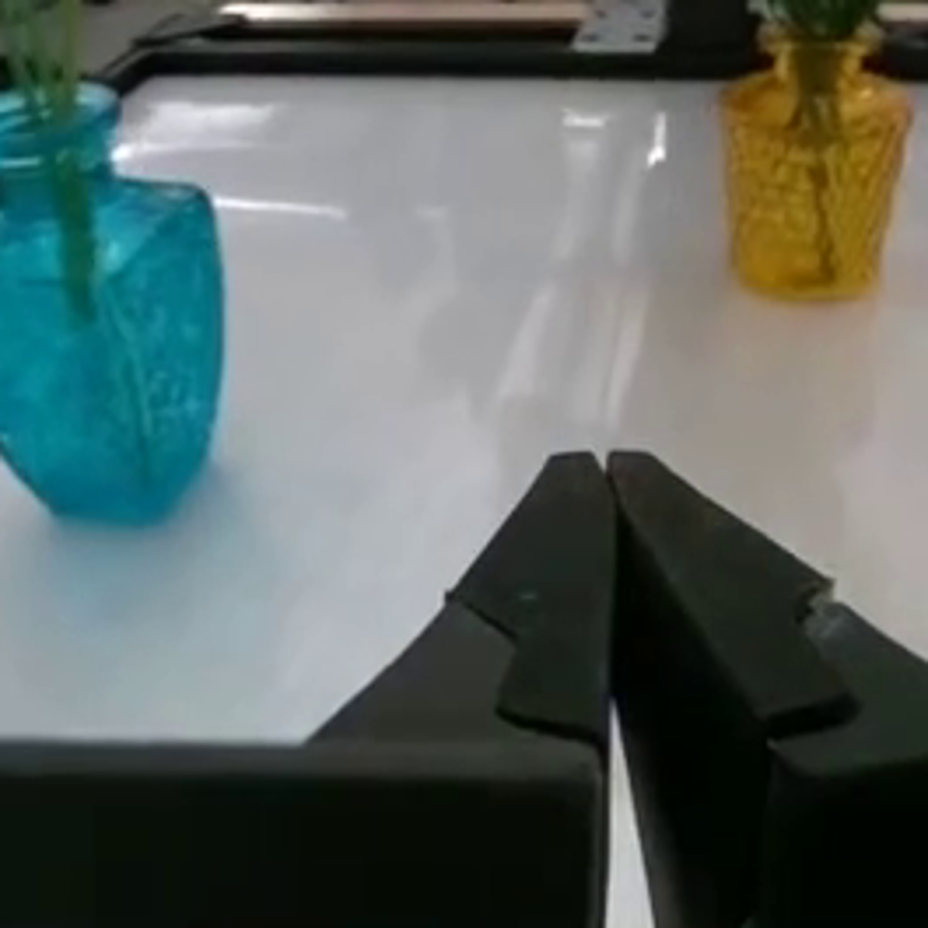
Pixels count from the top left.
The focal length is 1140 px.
Suppose the yellow vase @ (817, 117) gets towed away from the teal vase @ (71, 285). Which side of the yellow vase @ (817, 117) is at the back, right or left? -> Left.
Hooking the yellow vase @ (817, 117) and towing it leftward across the picture would take it which way, away from the centre or toward the centre? -> Toward the centre.
Trimming the image upward from its lower edge, which of the teal vase @ (71, 285) or the yellow vase @ (817, 117) is the first to be trimmed off? -> The teal vase.
